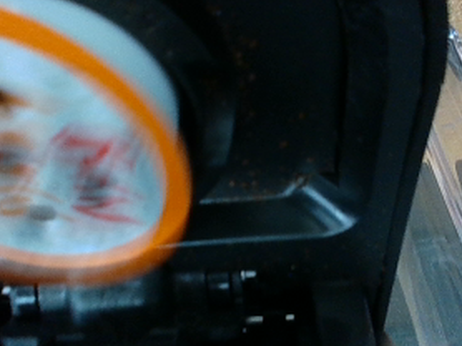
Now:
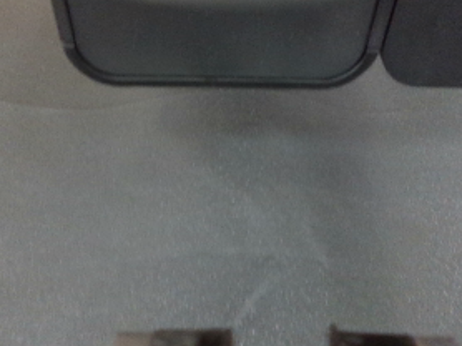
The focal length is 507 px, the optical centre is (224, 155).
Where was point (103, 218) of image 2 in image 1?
out of view
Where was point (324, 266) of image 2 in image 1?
out of view
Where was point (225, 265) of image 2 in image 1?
out of view
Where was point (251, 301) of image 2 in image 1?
out of view
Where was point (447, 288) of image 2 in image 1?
out of view
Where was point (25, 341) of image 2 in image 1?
out of view
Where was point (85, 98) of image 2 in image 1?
out of view
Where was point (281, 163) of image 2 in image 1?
out of view
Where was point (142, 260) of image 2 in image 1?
out of view
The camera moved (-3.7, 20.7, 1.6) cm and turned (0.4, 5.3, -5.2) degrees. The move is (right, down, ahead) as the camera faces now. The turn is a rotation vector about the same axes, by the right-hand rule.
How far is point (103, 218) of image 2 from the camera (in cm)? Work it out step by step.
In image 1: out of view, so can't triangulate
Depth ≈ 28.1 cm
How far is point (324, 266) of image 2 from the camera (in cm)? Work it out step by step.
In image 1: out of view, so can't triangulate
Depth ≈ 25.7 cm
